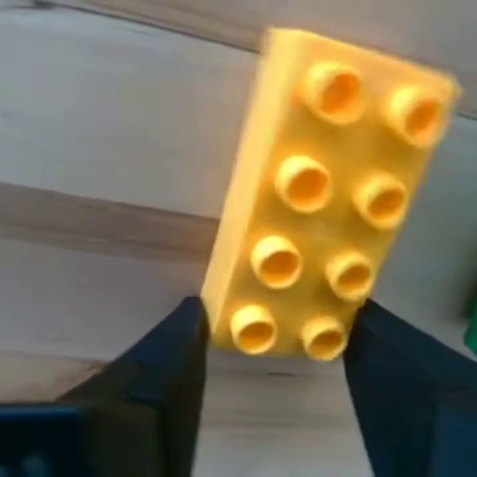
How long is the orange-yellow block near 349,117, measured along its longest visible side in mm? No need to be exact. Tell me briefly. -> close to 61 millimeters
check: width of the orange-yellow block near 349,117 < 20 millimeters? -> no
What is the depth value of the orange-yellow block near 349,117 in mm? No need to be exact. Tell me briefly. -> 73 millimeters, roughly.
